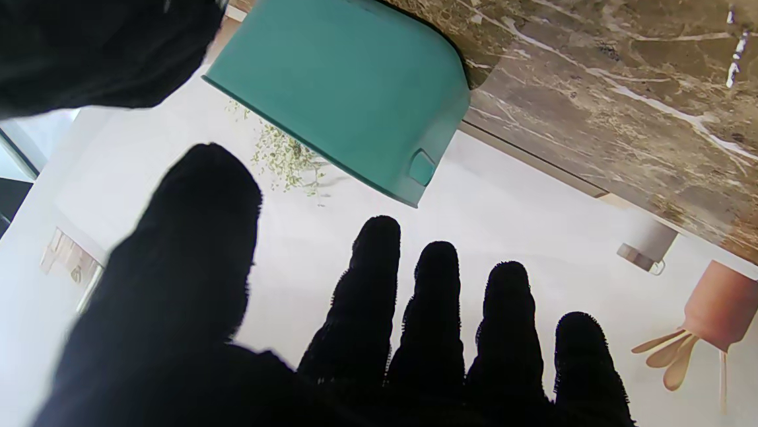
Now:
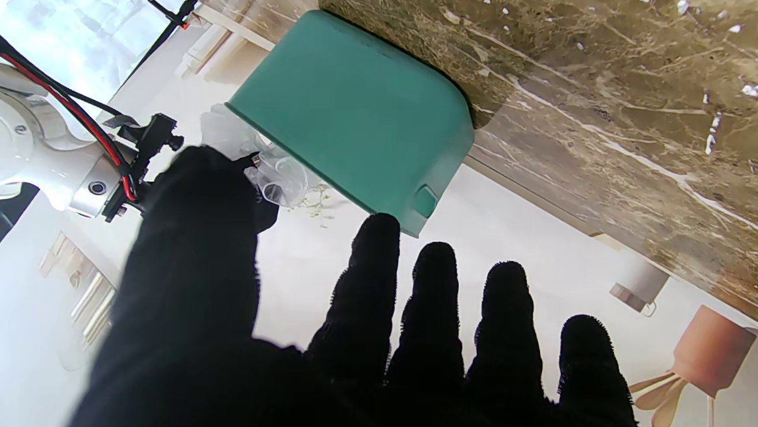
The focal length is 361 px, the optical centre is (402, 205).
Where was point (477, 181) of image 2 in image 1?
[475, 148]
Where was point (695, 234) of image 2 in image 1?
[709, 183]
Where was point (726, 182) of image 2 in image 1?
[748, 118]
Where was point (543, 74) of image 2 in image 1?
[541, 12]
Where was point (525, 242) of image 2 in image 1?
[527, 208]
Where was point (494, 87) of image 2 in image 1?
[489, 36]
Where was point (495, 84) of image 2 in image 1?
[489, 32]
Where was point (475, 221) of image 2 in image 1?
[475, 190]
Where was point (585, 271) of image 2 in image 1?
[591, 233]
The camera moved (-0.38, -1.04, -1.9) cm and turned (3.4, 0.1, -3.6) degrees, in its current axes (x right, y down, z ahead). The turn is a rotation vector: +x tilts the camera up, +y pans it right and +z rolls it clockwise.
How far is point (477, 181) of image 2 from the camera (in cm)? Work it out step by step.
Match in image 1: (475, 148)
Lens distortion: small
Without the rotation = (475, 148) rotated by (-3.4, -0.1, 3.6) degrees = (477, 174)
Disparity in y = 174 - 181 = -7 px, too small to triangulate
Depth by eye ≈ 65.4 cm
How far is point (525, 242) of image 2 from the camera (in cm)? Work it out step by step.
Match in image 1: (527, 208)
Lens distortion: small
Without the rotation = (527, 208) rotated by (-3.4, -0.1, 3.6) degrees = (526, 237)
Disparity in y = 237 - 242 = -5 px, too small to triangulate
Depth by eye ≈ 60.1 cm
